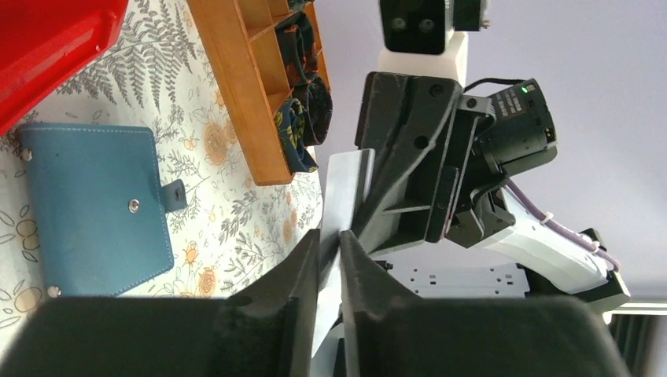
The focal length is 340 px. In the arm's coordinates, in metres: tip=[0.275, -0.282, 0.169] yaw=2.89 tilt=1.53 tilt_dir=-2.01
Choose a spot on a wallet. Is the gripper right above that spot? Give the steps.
Wallet: at (103, 202)
Going straight down, the gripper lands at: (70, 256)
Gap right in the picture ≈ 0.005 m
Gap up in the picture ≈ 0.034 m
Picture right, in the arm's axes = (cos(yaw), sin(yaw)) = (cos(2.89), sin(2.89)) = (-0.969, 0.249)
Picture up, in the arm's axes = (-sin(yaw), cos(yaw)) = (-0.249, -0.969)
Move = gap right × picture right + gap up × picture up = 0.005 × (-0.969, 0.249) + 0.034 × (-0.249, -0.969) = (-0.013, -0.032) m
Target = tip + move = (0.275, -0.282) + (-0.013, -0.032) = (0.262, -0.314) m
Distance to move = √((-0.013)² + (-0.032)²) = 0.035 m
Lined up (within 0.02 m)? 0.035 ≥ 0.02, so no
